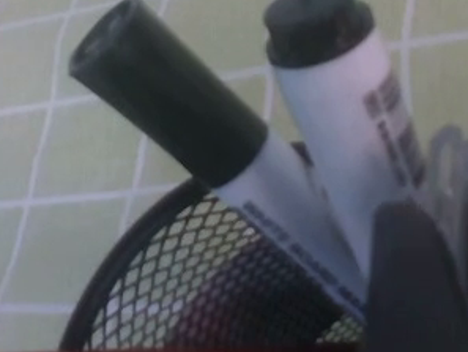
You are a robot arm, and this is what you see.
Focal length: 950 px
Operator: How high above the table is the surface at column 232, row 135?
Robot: 0.121 meters
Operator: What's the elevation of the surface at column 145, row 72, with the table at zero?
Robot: 0.137 meters
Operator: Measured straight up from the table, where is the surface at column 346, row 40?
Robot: 0.138 meters
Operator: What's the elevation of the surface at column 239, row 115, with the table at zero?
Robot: 0.120 meters
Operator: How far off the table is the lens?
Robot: 0.233 meters
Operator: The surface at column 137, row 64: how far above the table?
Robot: 0.138 meters
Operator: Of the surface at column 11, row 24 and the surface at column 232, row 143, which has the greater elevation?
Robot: the surface at column 232, row 143
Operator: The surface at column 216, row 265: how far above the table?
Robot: 0.086 meters
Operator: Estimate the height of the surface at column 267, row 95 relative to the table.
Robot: 0.000 meters
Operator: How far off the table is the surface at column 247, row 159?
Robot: 0.117 meters
